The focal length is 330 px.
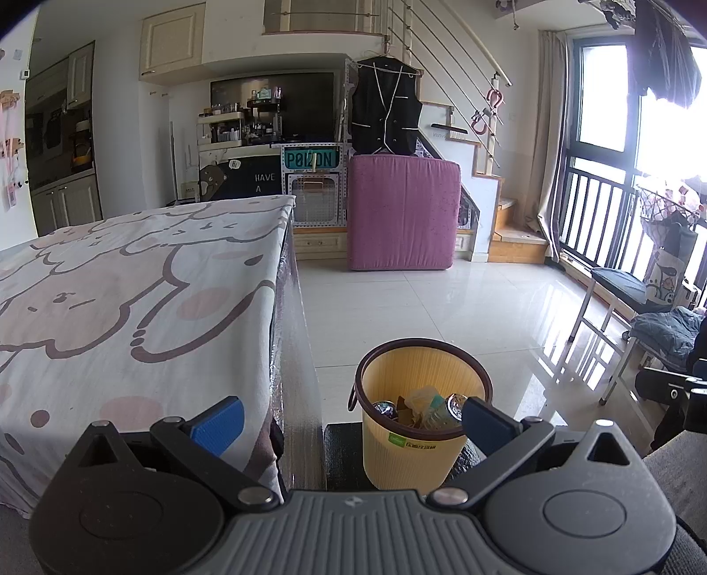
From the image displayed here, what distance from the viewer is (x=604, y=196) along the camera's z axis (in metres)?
1.917

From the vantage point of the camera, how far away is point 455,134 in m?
1.939

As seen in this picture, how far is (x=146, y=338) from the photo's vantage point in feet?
0.758

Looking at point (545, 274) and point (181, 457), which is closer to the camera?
point (181, 457)

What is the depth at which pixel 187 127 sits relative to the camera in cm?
205.9

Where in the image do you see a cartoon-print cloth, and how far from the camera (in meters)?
[133, 283], 0.322 meters

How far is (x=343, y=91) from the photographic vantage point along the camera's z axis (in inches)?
69.27

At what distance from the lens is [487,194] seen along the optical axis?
2.205 meters

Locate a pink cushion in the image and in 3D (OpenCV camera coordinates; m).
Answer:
(402, 212), at (0.321, -0.703, 2.018)

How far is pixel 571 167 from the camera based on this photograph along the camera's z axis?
2205 millimetres

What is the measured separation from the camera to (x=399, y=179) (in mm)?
1920

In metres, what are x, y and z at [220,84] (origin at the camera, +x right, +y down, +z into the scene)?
(-1.023, -1.841, 1.908)

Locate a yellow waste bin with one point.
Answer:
(411, 460)

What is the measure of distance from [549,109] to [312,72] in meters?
2.052

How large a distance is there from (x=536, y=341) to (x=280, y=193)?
73.30 inches

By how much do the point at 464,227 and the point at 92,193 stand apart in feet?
9.561

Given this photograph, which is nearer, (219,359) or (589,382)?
(219,359)

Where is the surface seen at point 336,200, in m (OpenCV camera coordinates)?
(-0.112, -0.829, 2.135)

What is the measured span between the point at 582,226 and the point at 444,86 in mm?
1627

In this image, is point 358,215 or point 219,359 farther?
point 358,215
